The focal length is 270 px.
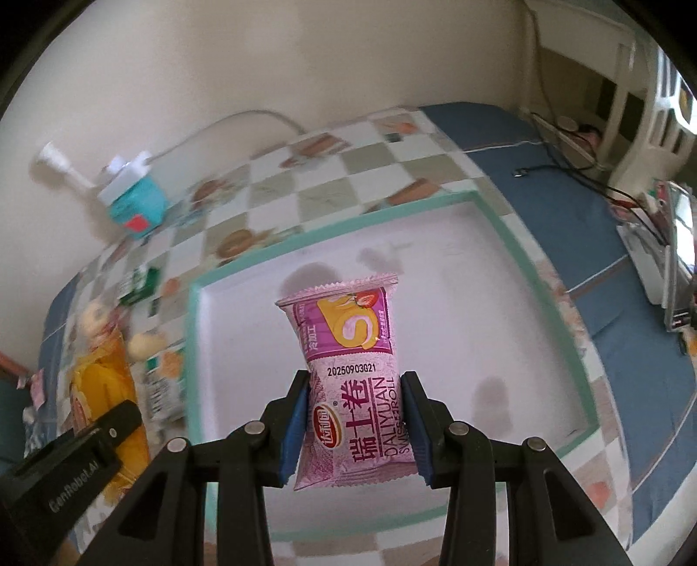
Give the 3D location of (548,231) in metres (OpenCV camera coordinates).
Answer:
(0.203, -0.079, 0.217)

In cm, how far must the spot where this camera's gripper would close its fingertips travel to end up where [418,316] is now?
9.4

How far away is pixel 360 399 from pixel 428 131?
381mm

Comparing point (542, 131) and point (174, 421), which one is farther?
point (542, 131)

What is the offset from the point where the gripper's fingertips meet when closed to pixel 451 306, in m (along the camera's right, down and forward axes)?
(0.076, -0.037, 0.072)

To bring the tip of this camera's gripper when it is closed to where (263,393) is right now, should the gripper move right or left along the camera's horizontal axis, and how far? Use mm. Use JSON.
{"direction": "left", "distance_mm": 72}

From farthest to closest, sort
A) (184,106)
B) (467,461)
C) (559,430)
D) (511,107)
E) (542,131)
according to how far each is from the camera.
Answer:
(511,107) > (542,131) > (184,106) > (559,430) > (467,461)

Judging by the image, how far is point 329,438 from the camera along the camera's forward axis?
9.4 cm

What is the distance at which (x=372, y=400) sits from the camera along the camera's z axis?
0.098 m

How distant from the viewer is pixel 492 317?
190 millimetres

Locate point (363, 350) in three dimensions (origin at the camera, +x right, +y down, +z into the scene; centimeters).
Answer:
(0.4, 1.7, 10.7)

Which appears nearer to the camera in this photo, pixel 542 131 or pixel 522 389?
pixel 522 389

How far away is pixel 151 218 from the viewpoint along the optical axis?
33.5 centimetres

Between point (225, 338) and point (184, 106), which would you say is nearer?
point (225, 338)

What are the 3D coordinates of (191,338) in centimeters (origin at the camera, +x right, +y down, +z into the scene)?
(-14.3, 2.7, 20.6)

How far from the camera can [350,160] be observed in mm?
311

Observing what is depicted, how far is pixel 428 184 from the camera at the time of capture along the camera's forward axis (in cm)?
26.7

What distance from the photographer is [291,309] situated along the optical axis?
0.409 ft

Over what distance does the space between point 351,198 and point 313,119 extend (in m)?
0.217

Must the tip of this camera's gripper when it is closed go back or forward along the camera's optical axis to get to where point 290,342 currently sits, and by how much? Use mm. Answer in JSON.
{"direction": "forward", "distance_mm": 83}

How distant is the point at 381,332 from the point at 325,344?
0.079 ft

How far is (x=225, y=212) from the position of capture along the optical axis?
0.315 meters

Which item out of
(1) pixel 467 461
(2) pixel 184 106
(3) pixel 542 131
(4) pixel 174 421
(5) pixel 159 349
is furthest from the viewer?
(3) pixel 542 131

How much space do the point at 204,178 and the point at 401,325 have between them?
1.384ft

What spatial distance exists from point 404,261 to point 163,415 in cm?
25.9

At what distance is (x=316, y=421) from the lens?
97 mm
